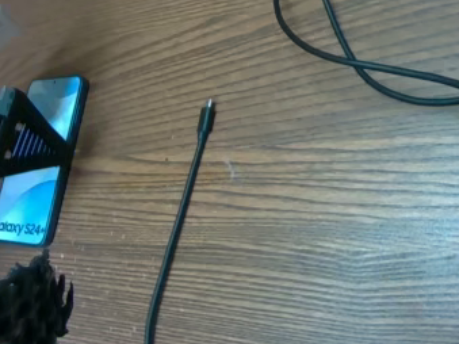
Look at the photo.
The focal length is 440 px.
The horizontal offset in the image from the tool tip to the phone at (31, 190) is 23.2 cm to the left.
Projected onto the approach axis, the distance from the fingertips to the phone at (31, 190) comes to 26.0 cm.
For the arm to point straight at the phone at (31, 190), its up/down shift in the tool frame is 14.4 cm down.
